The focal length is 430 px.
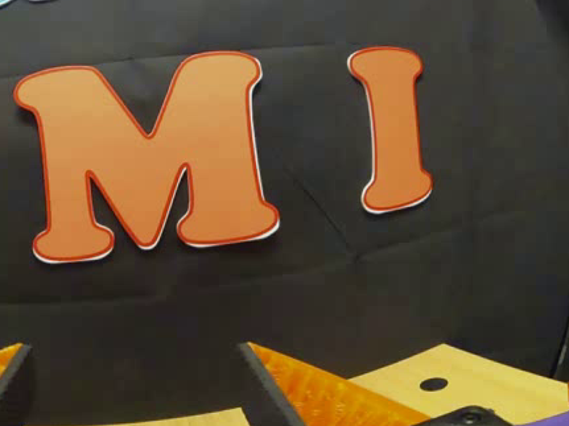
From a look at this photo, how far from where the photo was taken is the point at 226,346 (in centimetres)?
72.2

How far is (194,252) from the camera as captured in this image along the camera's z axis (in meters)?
0.67

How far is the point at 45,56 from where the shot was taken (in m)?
0.56

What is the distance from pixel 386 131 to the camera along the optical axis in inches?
29.98

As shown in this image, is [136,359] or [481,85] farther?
[481,85]

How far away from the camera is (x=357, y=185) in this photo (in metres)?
0.76

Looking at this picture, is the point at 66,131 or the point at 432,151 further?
the point at 432,151

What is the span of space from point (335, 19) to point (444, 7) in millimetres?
321

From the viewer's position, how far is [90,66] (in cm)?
57.7

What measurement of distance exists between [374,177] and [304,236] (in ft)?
0.58

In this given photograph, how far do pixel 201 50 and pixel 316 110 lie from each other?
22.7cm

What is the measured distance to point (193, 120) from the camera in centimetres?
63.6

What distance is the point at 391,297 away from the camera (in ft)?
2.67

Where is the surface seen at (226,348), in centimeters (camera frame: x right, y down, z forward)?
(-8.8, 27.7, 72.4)

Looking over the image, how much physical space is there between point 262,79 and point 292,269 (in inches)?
14.43

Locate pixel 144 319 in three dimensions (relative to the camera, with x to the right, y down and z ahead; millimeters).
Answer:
(-222, 209, 662)

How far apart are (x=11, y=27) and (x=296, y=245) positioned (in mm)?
652

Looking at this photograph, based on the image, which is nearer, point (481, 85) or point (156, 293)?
point (156, 293)

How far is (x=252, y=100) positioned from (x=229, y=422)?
0.67 metres

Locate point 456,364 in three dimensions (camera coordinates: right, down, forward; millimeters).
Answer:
(396, 363, 806)

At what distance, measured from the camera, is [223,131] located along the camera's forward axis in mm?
654
